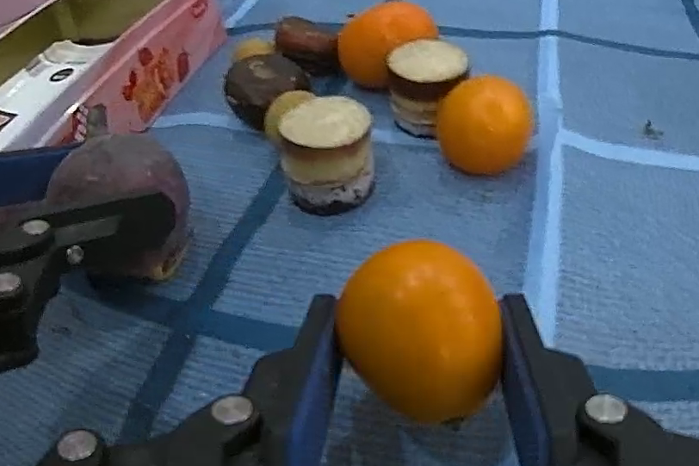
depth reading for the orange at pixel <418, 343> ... 0.096m
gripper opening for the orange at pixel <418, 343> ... 0.033m
